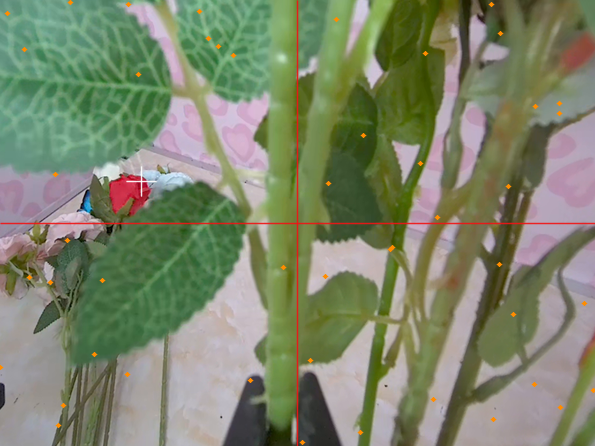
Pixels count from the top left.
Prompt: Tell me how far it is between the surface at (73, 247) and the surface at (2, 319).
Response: ~0.134 m

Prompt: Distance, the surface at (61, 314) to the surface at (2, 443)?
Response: ~0.123 m

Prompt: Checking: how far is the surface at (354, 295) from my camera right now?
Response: ~0.133 m

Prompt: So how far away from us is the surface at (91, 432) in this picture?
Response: ~0.401 m

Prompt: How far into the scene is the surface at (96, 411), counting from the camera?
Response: ~0.412 m

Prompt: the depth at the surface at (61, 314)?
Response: ~0.460 m

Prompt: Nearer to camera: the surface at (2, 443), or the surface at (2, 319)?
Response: the surface at (2, 443)

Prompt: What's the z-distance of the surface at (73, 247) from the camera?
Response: ~0.493 m

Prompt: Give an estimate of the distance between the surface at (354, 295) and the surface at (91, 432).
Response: ~0.389 m

